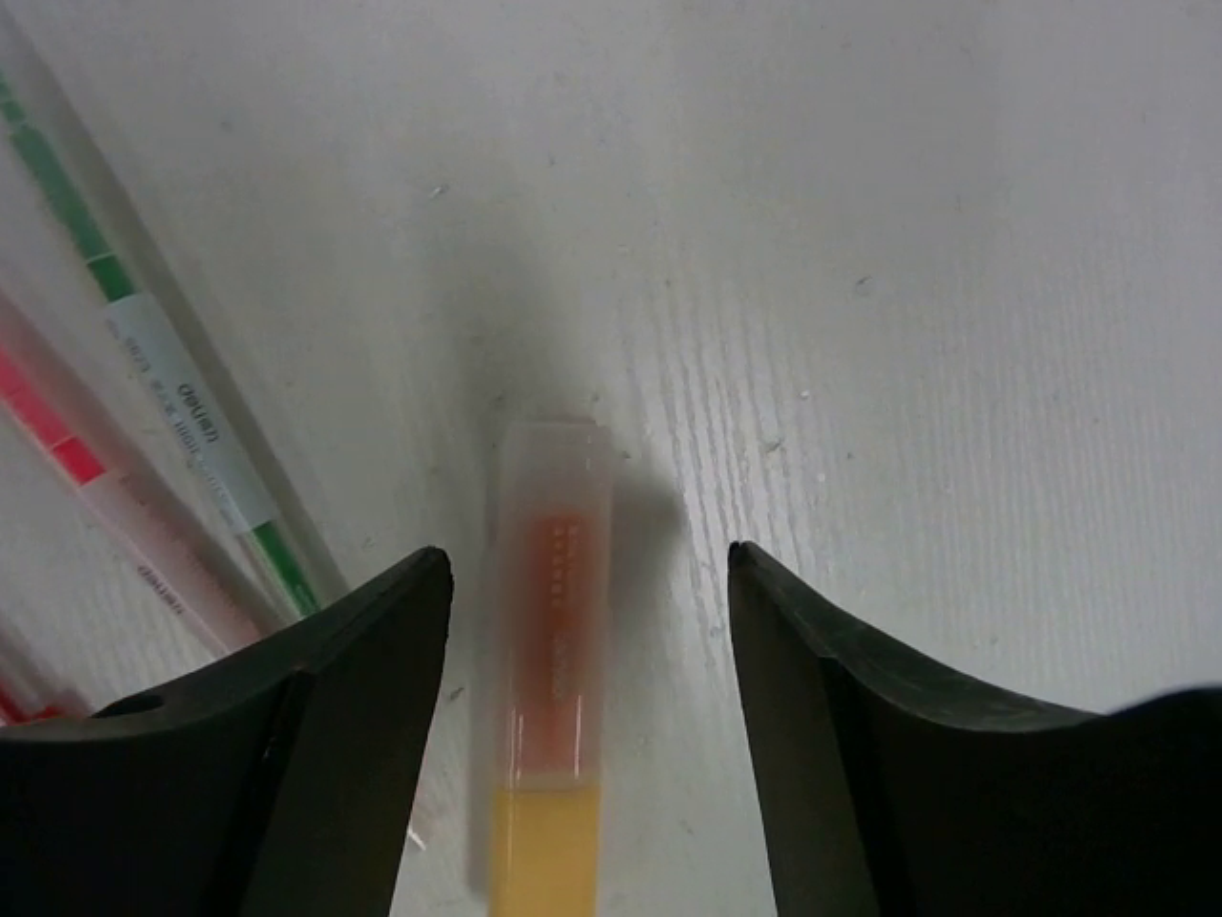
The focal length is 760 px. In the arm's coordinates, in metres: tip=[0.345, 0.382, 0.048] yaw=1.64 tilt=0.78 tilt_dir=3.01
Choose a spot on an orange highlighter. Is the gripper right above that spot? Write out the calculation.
Orange highlighter: pixel (554, 533)
Where the gripper would land: (583, 553)
Gap right in the image: about -0.006 m
Gap up in the image: about 0.003 m
Image right, in the arm's axes = (cos(yaw), sin(yaw)) = (cos(1.64), sin(1.64)) = (-0.069, 0.998)
Image up, in the arm's axes = (-sin(yaw), cos(yaw)) = (-0.998, -0.069)
Move = gap right * image right + gap up * image up = -0.006 * (-0.069, 0.998) + 0.003 * (-0.998, -0.069) = (-0.003, -0.006) m
Goal = tip + move = (0.345, 0.382) + (-0.003, -0.006) = (0.342, 0.376) m
Length of the move = sqrt((-0.003)^2 + (-0.006)^2) = 0.007 m
Lined up (within 0.02 m)? 0.007 < 0.02, so yes
